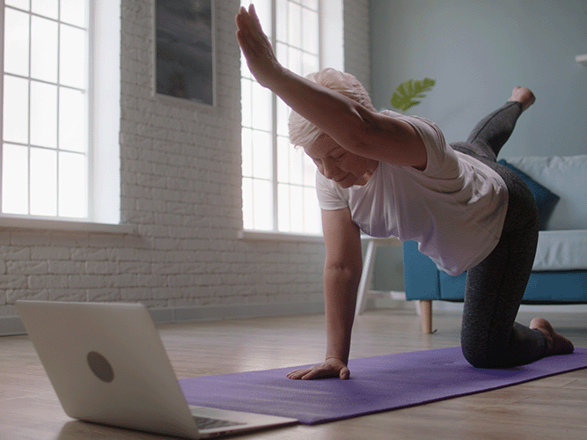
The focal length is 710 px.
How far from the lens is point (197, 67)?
4.71 m

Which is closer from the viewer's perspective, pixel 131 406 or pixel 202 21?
pixel 131 406

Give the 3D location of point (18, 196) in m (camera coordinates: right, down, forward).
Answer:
(-1.48, -0.13, 3.80)

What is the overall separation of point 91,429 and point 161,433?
151mm

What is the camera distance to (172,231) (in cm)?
451

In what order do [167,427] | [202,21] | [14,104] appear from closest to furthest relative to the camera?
[167,427], [14,104], [202,21]

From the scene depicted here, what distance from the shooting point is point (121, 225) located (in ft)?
13.5

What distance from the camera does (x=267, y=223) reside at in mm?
5467

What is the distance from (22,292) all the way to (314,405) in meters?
2.69

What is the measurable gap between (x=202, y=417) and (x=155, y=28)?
3.58m

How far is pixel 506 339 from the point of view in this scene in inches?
76.8

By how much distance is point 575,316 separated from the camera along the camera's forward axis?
480 cm

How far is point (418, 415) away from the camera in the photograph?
1313 mm

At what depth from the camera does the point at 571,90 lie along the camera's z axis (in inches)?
211

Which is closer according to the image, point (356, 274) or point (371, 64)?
point (356, 274)

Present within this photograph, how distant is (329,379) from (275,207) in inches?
151

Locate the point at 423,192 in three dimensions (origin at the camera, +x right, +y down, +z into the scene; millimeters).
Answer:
(282, -60, 1539)

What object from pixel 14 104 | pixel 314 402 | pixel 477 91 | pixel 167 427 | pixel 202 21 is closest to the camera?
pixel 167 427

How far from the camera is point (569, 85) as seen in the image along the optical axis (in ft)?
17.6

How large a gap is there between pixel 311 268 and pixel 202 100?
1654mm

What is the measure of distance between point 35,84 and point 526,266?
3035mm

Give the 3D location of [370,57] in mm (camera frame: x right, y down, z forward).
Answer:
(708, -1484, 6498)

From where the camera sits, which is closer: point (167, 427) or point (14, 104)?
point (167, 427)
